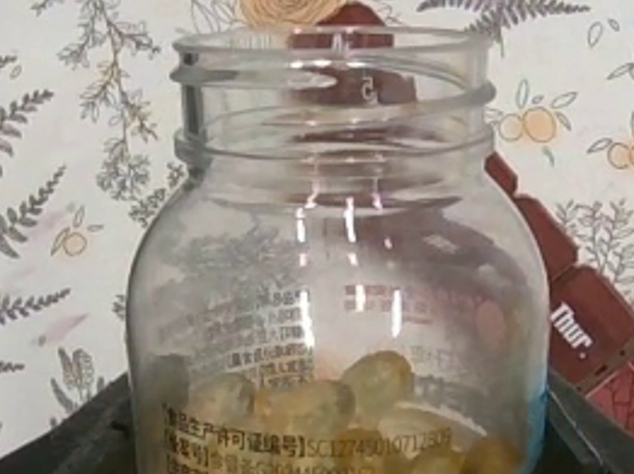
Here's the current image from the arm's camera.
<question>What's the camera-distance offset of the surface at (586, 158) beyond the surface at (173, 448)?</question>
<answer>21.4 centimetres</answer>
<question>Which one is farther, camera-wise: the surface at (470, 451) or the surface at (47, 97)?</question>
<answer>The surface at (47, 97)</answer>
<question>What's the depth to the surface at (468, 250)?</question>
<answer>10.1 centimetres</answer>
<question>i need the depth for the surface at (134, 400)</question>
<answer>11.6 centimetres</answer>
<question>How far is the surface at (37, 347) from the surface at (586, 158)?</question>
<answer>19.2 centimetres</answer>
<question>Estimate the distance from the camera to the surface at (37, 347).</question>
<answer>30.7 centimetres</answer>
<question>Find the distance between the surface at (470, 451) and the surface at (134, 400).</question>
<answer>4.1 centimetres</answer>
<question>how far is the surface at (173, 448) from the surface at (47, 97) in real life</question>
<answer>25.0 centimetres</answer>
